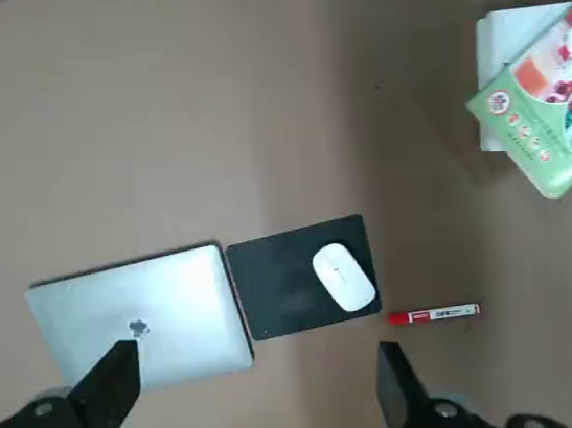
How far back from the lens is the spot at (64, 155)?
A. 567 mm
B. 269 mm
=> A. 567 mm
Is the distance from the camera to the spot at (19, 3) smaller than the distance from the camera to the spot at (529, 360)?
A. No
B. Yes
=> B. Yes
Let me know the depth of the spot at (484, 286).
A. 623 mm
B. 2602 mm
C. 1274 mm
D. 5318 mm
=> A. 623 mm
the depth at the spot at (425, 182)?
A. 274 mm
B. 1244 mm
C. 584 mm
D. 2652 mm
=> C. 584 mm
